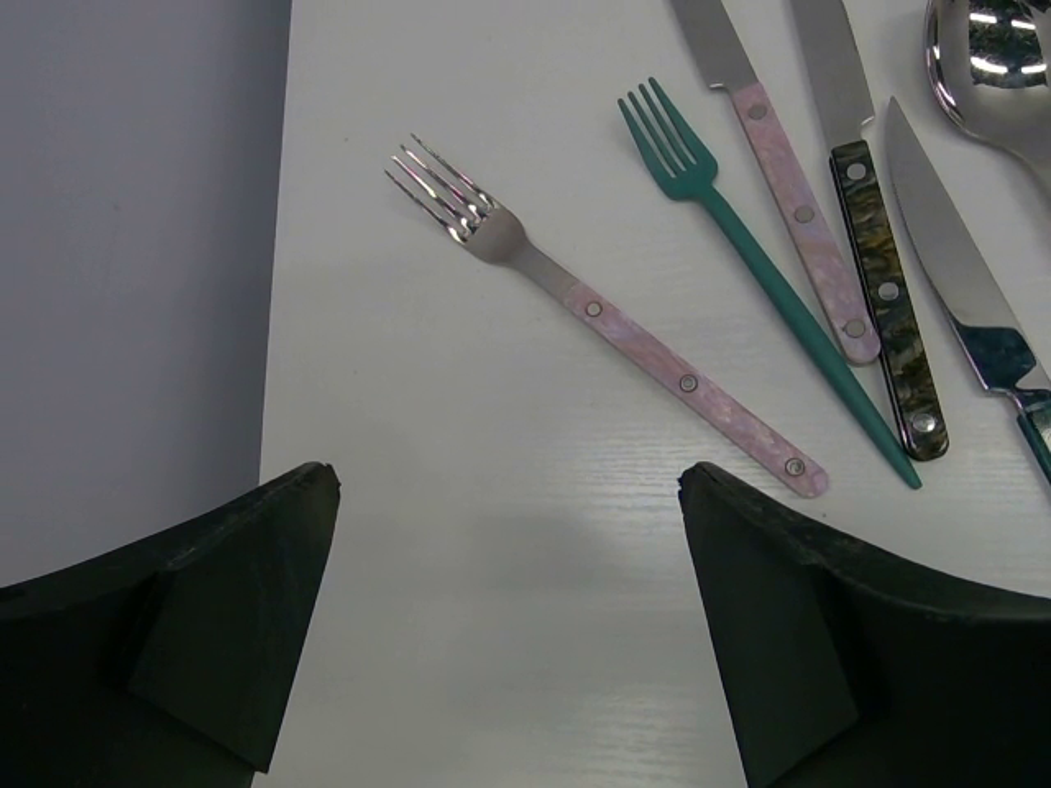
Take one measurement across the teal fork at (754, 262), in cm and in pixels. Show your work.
True span ≈ 17.8 cm
Endpoints: (629, 95), (921, 484)
Span in pixels = √((921 - 629)² + (484 - 95)²) = 486 px
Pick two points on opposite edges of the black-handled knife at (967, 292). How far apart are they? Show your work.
True span ≈ 1.7 cm
Endpoints: (944, 305), (993, 278)
Span in pixels = √((993 - 944)² + (305 - 278)²) = 56 px
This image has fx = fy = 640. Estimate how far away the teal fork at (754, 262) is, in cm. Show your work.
Distance = focal length × true span / span in pixels = 640 × 17.8 / 486 = 23.4 cm
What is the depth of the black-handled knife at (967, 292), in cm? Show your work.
Distance = focal length × true span / span in pixels = 640 × 1.7 / 56 = 19.4 cm
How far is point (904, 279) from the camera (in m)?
0.215
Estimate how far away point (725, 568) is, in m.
0.118
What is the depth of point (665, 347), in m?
0.238
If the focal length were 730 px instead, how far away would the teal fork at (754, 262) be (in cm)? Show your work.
Distance = focal length × true span / span in pixels = 730 × 17.8 / 486 = 26.7 cm
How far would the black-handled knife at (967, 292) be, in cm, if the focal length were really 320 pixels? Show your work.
Distance = focal length × true span / span in pixels = 320 × 1.7 / 56 = 9.7 cm
